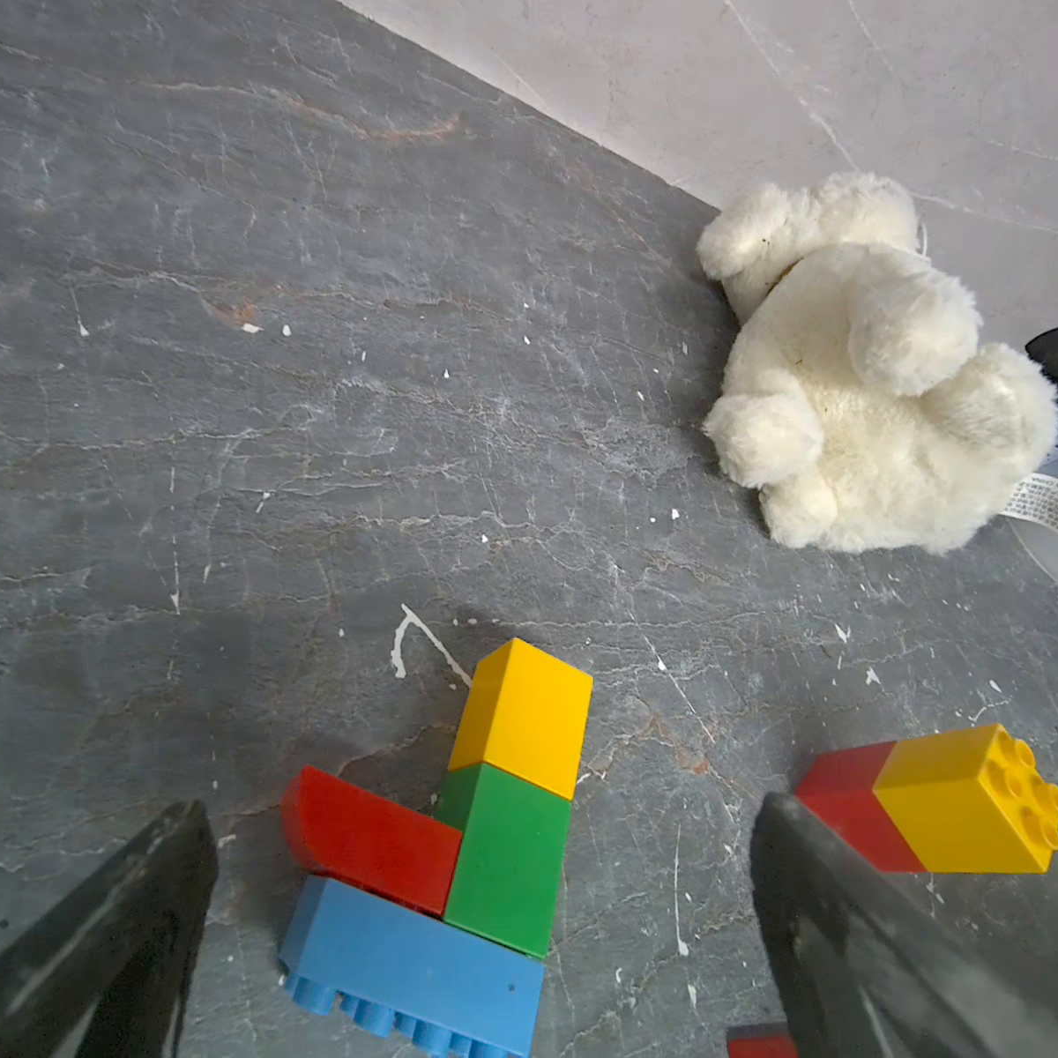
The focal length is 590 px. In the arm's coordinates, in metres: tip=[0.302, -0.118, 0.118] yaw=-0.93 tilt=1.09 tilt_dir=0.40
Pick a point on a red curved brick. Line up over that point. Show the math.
Red curved brick: at (368, 839)
Spot straight below the gripper: (364, 867)
Offset right in the picture ≈ 0.001 m
Offset up in the picture ≈ 0.006 m
Picture right, in the arm's axes = (cos(yaw), sin(yaw)) = (cos(-0.93), sin(-0.93)) = (0.598, -0.802)
Picture up, in the arm's axes = (-sin(yaw), cos(yaw)) = (0.802, 0.598)
Move = offset right × picture right + offset up × picture up = 0.001 × (0.598, -0.802) + 0.006 × (0.802, 0.598) = (0.005, 0.003) m
Target = tip + move = (0.302, -0.118) + (0.005, 0.003) = (0.307, -0.115) m
Distance to move = √(0.005² + 0.003²) = 0.006 m
Lined up before the move (within 0.02 m)? 0.006 < 0.02, so yes
